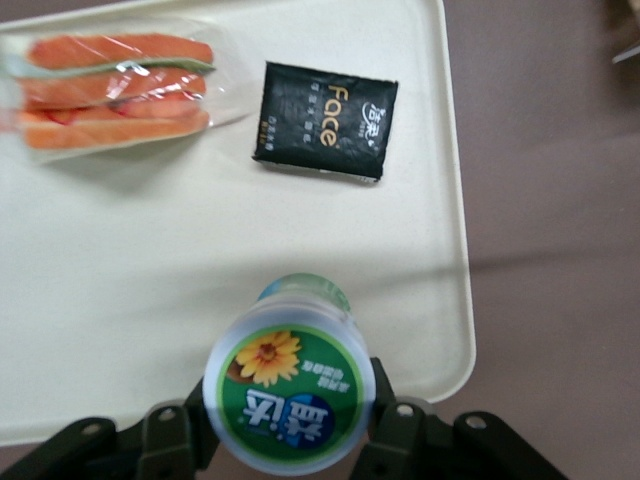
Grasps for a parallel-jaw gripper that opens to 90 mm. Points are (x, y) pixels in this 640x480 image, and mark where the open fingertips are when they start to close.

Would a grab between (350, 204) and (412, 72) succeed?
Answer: Yes

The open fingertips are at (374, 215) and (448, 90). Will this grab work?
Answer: No

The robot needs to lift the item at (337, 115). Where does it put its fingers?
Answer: [[315, 189], [336, 62]]

